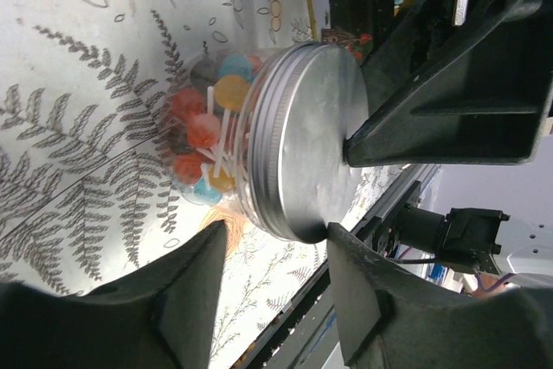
Depth of the jar from the viewer?
Answer:
~11.6 centimeters.
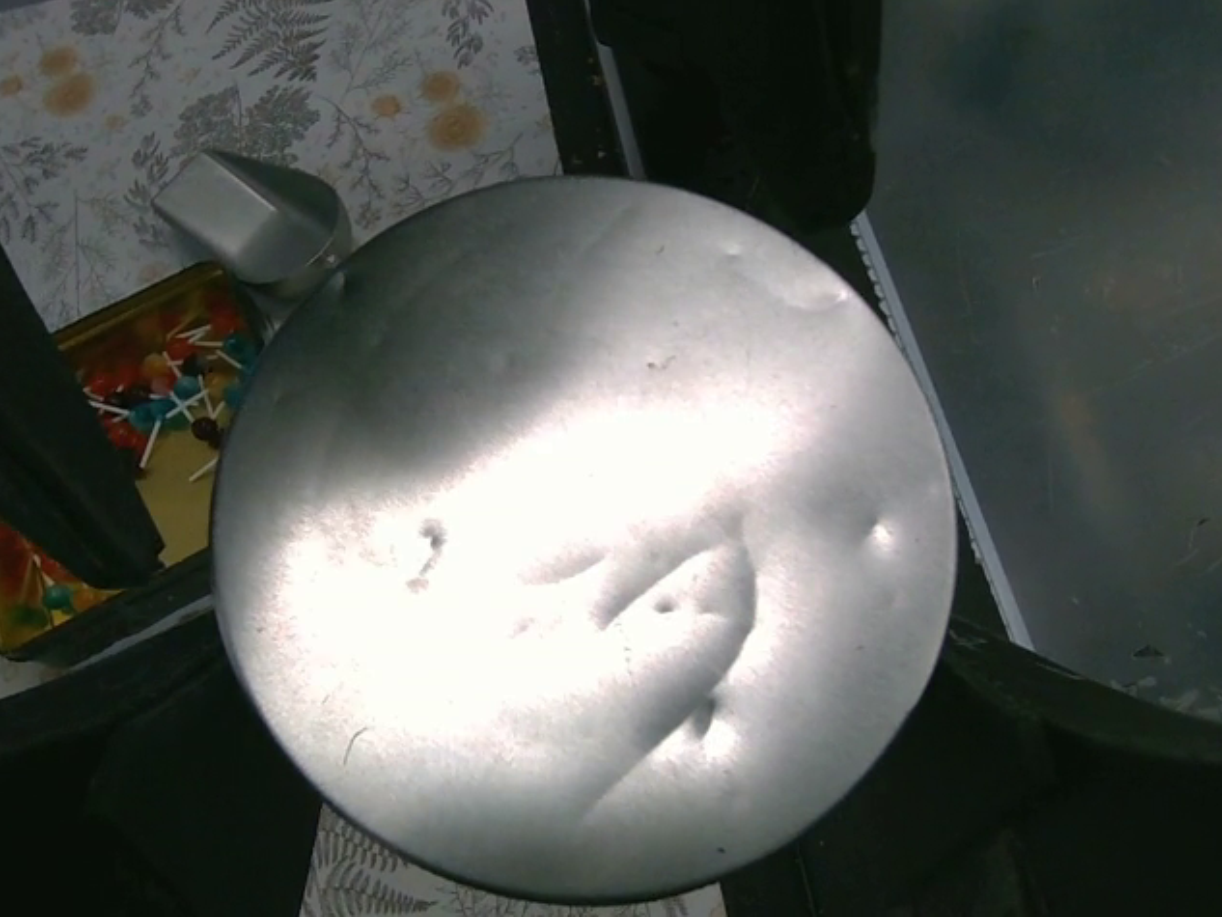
Depth of the round lid from the viewer?
Answer:
~8.9 centimeters.
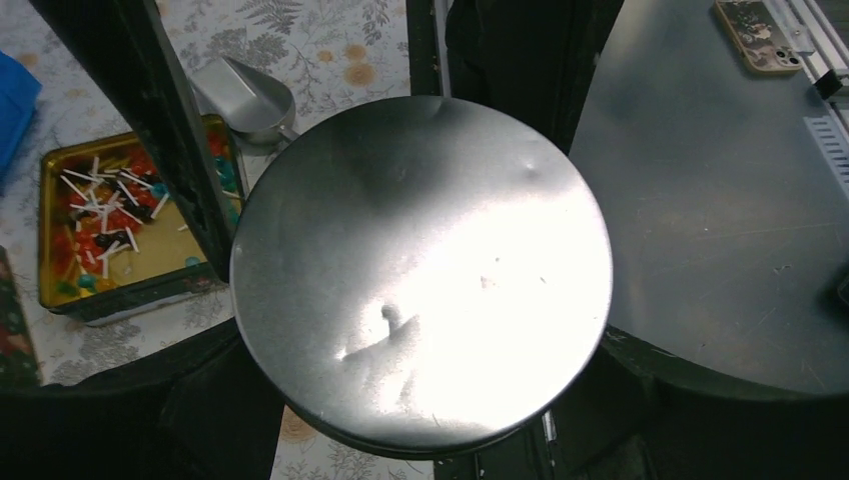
Depth of the round lid from the viewer?
Answer:
~9.0 centimeters.
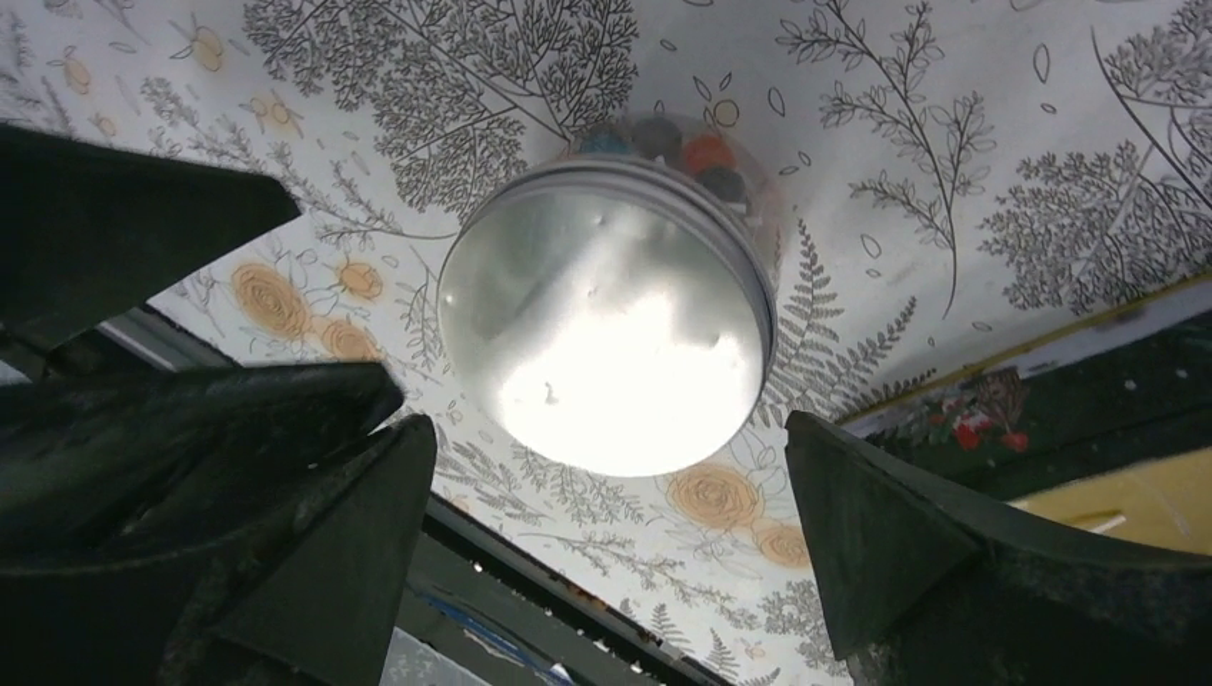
Depth of the lid from the viewer?
Answer:
~14.0 centimeters.
